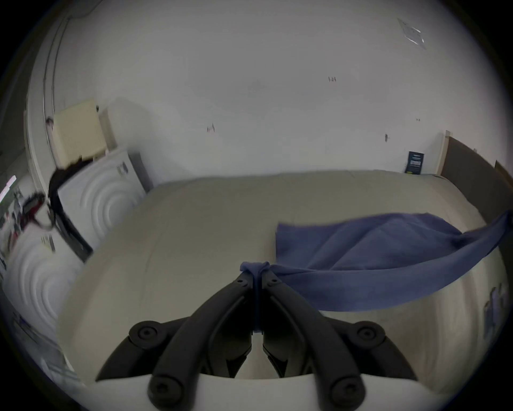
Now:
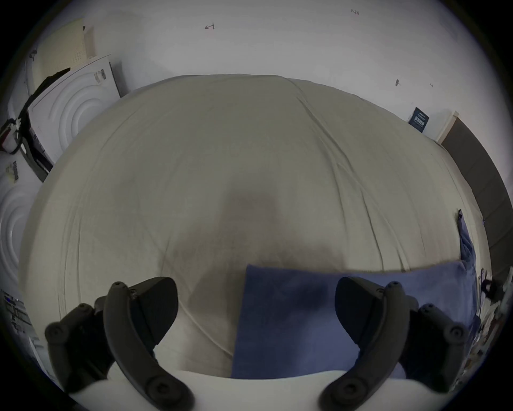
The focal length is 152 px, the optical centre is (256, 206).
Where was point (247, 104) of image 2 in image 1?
[248, 227]
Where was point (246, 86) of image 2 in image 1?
[249, 195]
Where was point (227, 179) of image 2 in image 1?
hidden
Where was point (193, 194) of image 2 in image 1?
hidden
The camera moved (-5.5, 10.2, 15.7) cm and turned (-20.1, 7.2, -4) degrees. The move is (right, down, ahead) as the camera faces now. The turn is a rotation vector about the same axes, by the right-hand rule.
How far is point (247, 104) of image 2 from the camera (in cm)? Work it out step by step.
Match in image 1: (248, 227)
Lens distortion: too large to triangulate
Depth ≈ 24.7 cm
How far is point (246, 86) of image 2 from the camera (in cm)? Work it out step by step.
Match in image 1: (249, 195)
Lens distortion: too large to triangulate
Depth ≈ 33.3 cm
